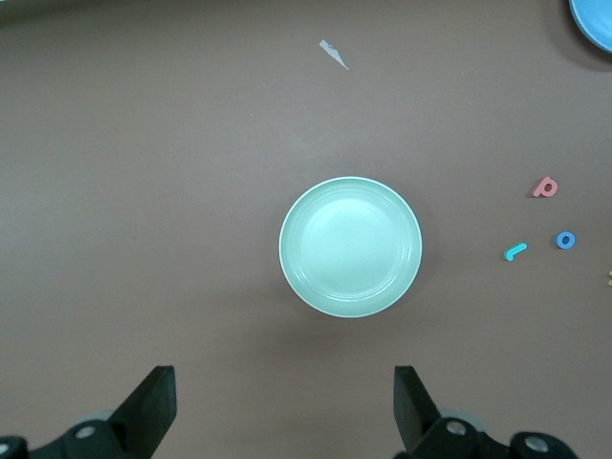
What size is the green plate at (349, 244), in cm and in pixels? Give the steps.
Physical span ≈ 19.5 cm
Opposite edges: (279, 247), (421, 247)
Span in pixels = 421 - 279 = 142 px
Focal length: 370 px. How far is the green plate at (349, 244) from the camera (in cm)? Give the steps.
Distance = focal length · physical span / span in pixels = 370 · 19.5 / 142 = 50.8 cm
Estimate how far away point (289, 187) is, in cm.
53.5
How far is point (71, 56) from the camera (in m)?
0.528
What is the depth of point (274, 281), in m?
0.548
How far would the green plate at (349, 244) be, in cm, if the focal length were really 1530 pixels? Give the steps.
Distance = focal length · physical span / span in pixels = 1530 · 19.5 / 142 = 210.1 cm
